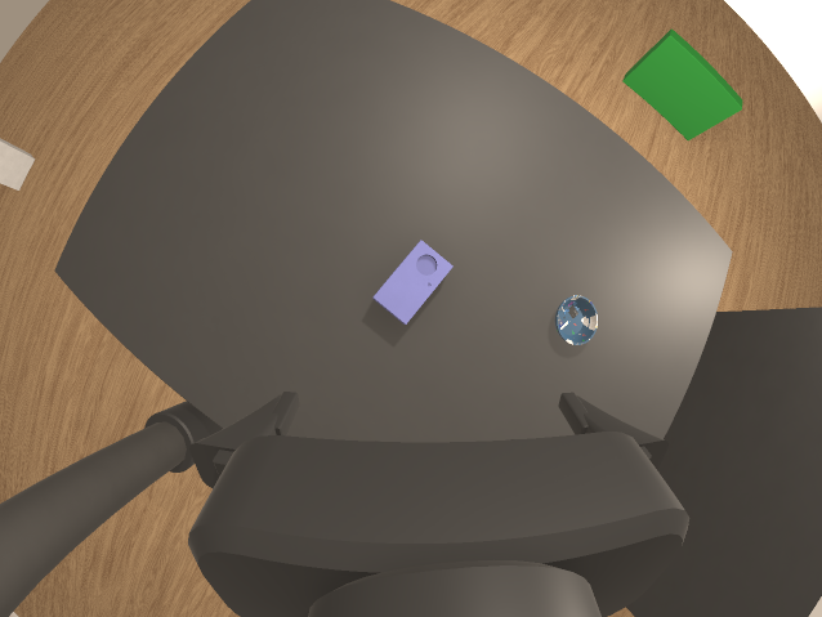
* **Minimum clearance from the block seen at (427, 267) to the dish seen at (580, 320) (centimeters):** 15
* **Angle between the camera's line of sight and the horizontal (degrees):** 85
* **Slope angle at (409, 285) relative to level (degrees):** 0
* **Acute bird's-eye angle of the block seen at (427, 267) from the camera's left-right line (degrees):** 51
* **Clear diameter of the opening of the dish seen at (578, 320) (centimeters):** 6
